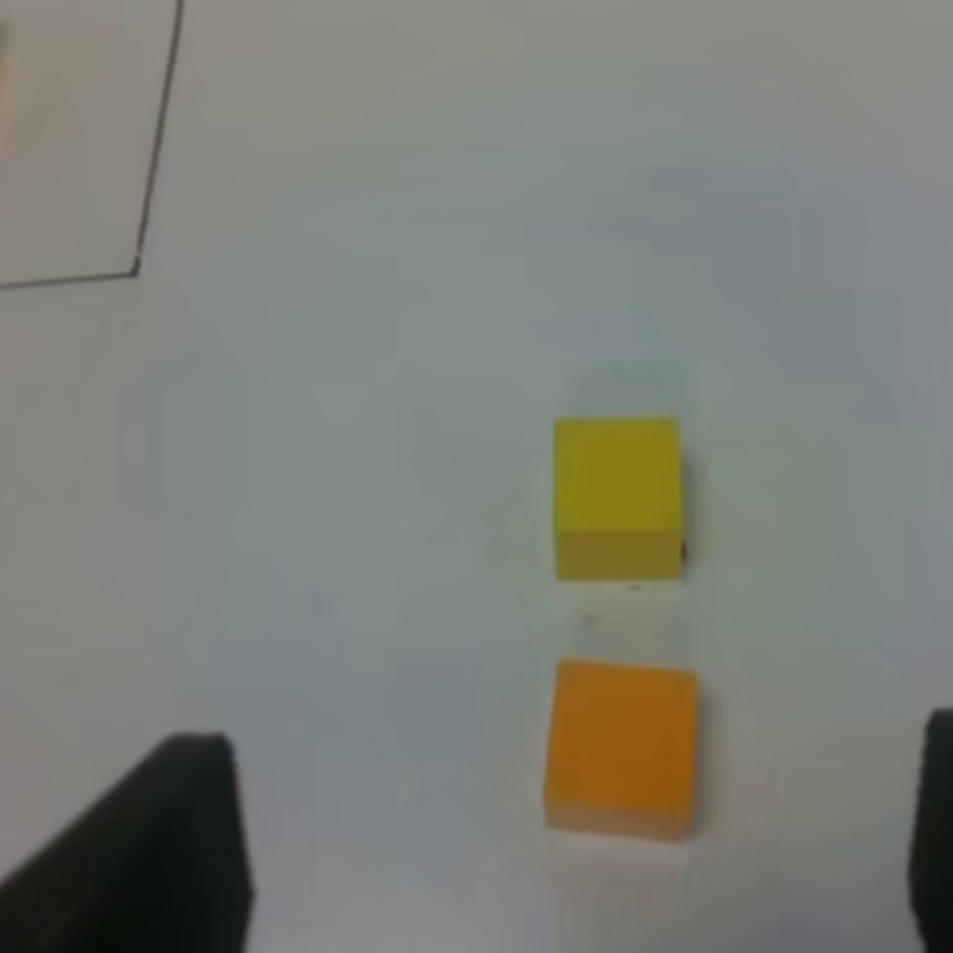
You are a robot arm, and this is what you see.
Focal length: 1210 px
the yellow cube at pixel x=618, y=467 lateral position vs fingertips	33mm right
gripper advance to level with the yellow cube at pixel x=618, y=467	246mm
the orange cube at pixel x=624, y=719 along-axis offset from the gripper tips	185mm
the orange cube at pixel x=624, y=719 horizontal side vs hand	Right
